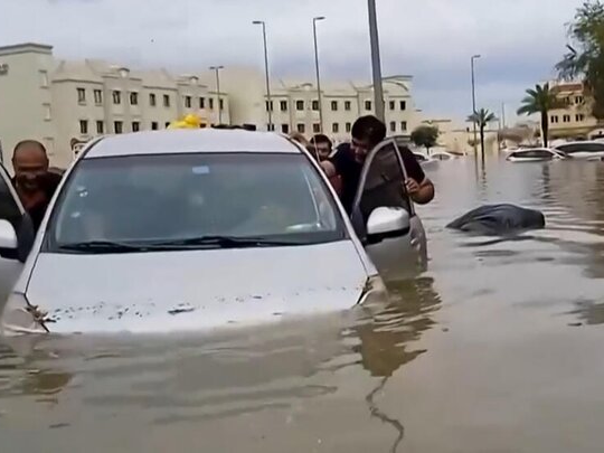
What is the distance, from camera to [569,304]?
21.6ft

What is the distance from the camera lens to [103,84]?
71.6m

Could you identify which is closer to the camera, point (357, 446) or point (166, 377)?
point (357, 446)

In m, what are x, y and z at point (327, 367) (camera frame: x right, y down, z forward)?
(0.11, 0.59, 4.54)

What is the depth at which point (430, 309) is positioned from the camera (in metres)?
6.46

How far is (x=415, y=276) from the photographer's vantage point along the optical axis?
7136 millimetres

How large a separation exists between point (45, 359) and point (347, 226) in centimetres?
162

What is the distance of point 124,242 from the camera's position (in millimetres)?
5083

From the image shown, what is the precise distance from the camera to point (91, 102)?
232 feet

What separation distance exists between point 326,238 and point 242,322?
0.85m

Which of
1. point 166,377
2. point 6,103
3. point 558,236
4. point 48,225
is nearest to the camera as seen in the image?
point 166,377

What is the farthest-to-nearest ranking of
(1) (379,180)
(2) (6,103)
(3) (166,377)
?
(2) (6,103)
(1) (379,180)
(3) (166,377)

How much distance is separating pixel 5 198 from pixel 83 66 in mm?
67591

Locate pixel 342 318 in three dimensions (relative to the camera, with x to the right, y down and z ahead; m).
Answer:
(0.18, 0.40, 4.71)

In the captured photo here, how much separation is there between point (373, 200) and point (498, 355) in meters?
2.13

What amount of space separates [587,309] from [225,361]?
2757mm

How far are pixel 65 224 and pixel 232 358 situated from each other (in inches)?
51.0

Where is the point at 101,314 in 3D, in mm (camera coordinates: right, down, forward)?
(-847, 373, 4528)

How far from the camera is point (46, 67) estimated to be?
6834 cm

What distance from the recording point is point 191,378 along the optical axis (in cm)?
442

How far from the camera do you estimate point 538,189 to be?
24232 mm

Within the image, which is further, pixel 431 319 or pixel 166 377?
pixel 431 319

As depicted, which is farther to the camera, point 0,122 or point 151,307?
point 0,122
